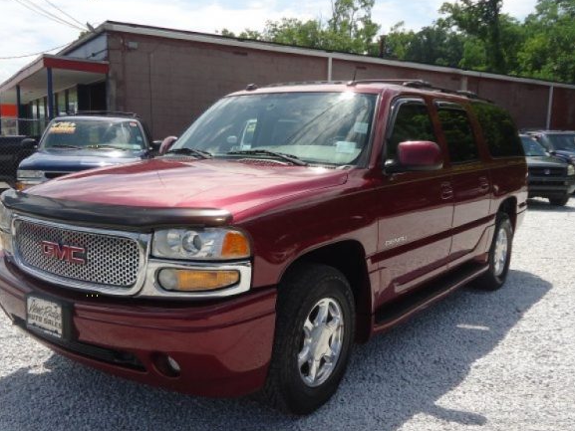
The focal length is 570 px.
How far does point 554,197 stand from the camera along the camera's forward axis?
44.6ft

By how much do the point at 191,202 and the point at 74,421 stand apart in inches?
57.2

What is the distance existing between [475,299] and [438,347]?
1585 mm

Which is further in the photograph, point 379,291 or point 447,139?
point 447,139

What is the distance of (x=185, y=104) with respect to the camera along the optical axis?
18.5 meters

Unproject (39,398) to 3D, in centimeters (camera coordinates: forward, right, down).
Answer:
(334, -147, 108)

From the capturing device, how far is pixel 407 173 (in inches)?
150

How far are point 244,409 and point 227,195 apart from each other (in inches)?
52.0

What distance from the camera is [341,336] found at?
129 inches

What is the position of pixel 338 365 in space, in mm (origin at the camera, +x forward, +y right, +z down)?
(3284, 294, 873)

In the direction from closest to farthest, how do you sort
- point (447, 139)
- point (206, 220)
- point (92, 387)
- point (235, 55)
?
point (206, 220) → point (92, 387) → point (447, 139) → point (235, 55)

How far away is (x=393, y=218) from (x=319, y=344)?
0.99 m

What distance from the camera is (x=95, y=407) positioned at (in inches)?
128

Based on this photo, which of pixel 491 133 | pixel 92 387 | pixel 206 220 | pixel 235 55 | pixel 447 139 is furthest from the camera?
pixel 235 55

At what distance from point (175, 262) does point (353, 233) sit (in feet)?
3.72

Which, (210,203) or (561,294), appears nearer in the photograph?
(210,203)

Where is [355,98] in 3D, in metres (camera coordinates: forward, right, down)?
(3.96, 0.46, -0.80)

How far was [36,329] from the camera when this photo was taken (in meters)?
2.96

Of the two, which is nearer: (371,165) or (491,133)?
(371,165)

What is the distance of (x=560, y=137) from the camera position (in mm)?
16130

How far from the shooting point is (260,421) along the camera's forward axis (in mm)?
3136

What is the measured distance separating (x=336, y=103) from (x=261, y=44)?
54.4 ft

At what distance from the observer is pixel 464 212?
473cm
